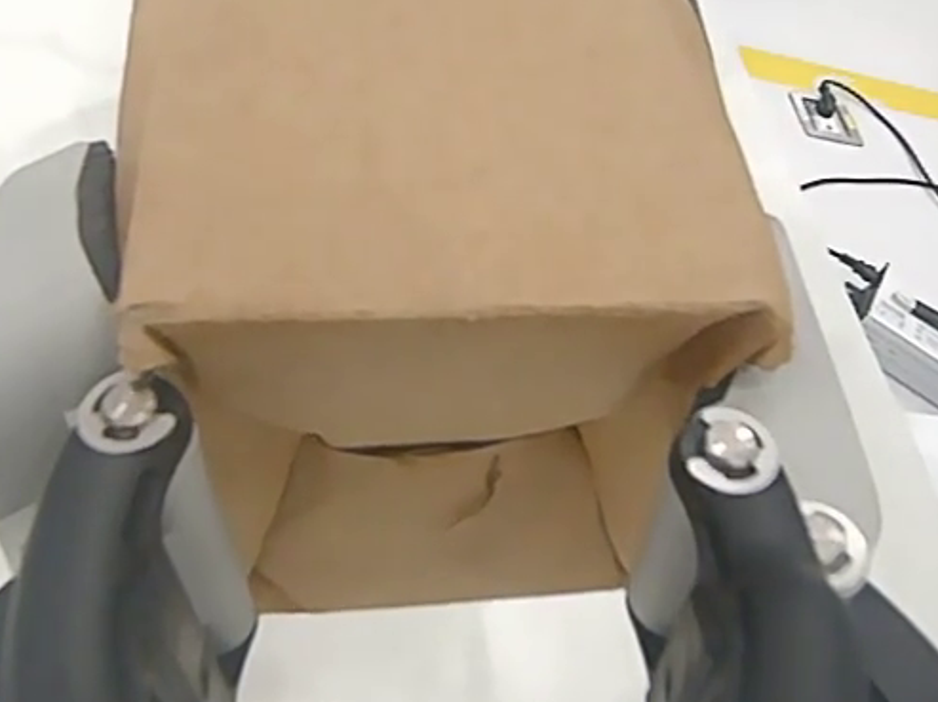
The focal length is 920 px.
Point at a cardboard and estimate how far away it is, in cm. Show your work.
Location: (446, 240)
Opposite edges: (123, 248), (772, 237)
Apparent size = √((772 − 123)² + (248 − 237)²) = 649 px
Actual size ≈ 7.0 cm
Depth = focal length × actual size ÷ apparent size = 920 × 7.0 ÷ 649 = 9.9 cm
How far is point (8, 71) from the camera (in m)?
0.345
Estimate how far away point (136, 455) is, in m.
0.086
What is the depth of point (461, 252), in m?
0.097
